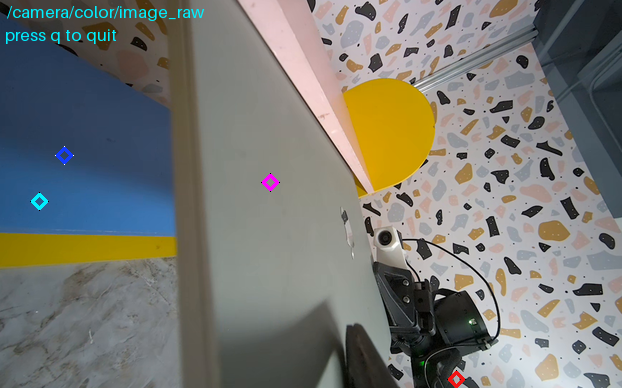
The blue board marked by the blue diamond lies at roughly 0.24m from the camera.
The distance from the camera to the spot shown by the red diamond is 0.63m.
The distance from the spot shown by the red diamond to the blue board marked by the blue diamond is 0.89m.
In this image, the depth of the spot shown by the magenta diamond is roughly 0.07m.
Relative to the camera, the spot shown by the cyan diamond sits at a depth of 0.21m.
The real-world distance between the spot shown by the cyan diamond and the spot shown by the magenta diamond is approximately 0.27m.
